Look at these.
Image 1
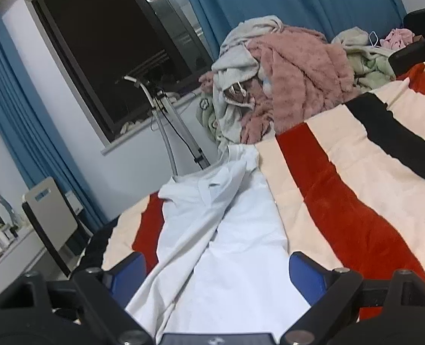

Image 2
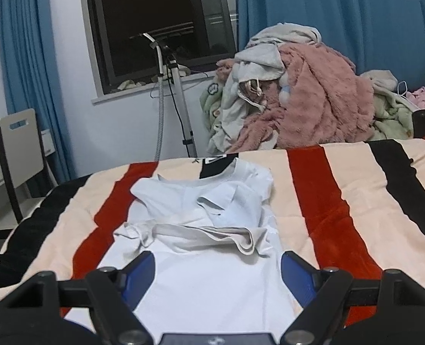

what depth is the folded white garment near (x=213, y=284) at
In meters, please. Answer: 0.318 metres, roughly.
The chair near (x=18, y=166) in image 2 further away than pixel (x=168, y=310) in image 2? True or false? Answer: true
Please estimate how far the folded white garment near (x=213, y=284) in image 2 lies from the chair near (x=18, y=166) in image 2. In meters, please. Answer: approx 1.297 metres
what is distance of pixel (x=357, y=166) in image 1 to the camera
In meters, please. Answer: Close to 0.480 metres.
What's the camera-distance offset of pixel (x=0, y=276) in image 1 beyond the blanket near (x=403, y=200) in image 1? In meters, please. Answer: That's about 0.658 metres.
